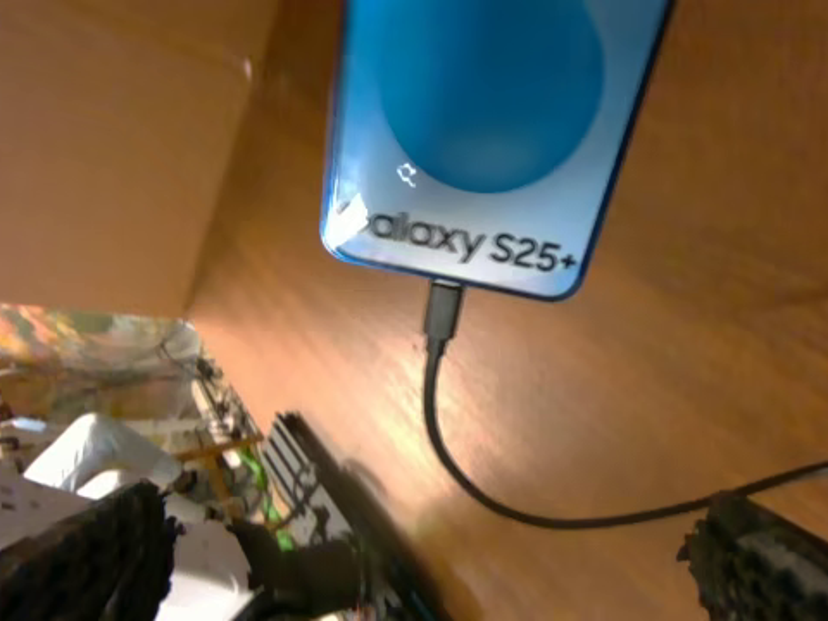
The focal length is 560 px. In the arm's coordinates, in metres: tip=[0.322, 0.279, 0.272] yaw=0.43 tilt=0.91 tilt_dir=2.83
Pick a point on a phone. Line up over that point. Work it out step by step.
Phone: at (487, 97)
Where the gripper would land: (801, 426)
Offset right in the image: about -0.012 m
Offset up in the image: about 0.091 m
Image right, in the arm's axes = (cos(yaw), sin(yaw)) = (cos(0.43), sin(0.43)) = (0.909, 0.417)
Image up, in the arm's axes = (-sin(yaw), cos(yaw)) = (-0.417, 0.909)
Move = offset right * image right + offset up * image up = -0.012 * (0.909, 0.417) + 0.091 * (-0.417, 0.909) = (-0.049, 0.078) m
Goal = tip + move = (0.322, 0.279) + (-0.049, 0.078) = (0.273, 0.357) m
Length of the move = sqrt((-0.049)^2 + 0.078^2) = 0.092 m
Lined up to begin with (within 0.02 m)? 0.092 >= 0.02, so no
